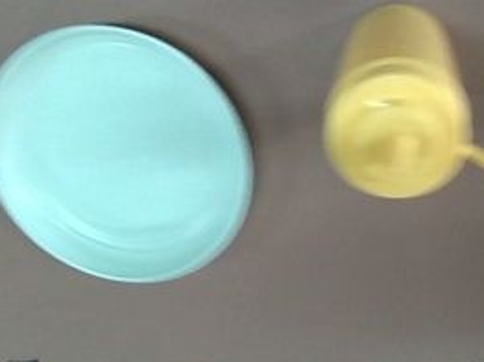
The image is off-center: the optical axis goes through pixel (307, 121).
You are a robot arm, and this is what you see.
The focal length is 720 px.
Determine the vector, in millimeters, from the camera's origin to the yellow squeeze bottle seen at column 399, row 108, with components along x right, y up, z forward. (41, 6, 317)
